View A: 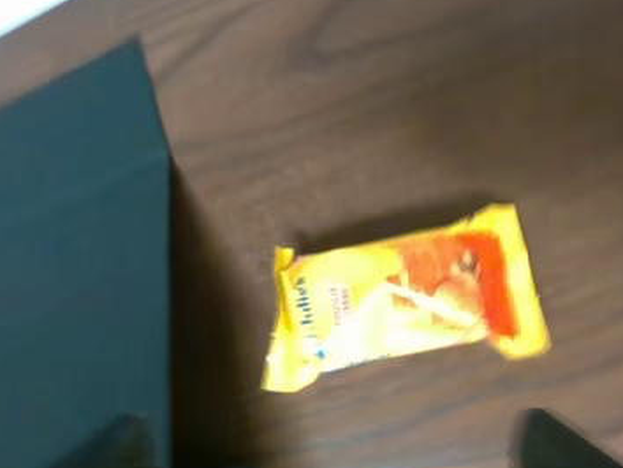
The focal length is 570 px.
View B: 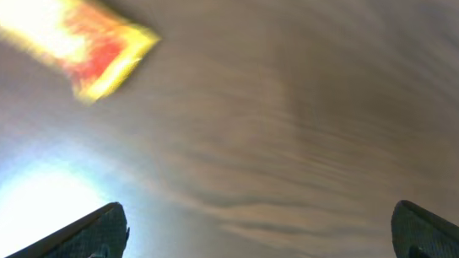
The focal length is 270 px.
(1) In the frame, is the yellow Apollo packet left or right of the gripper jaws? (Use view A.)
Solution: right
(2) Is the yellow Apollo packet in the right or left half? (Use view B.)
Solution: left
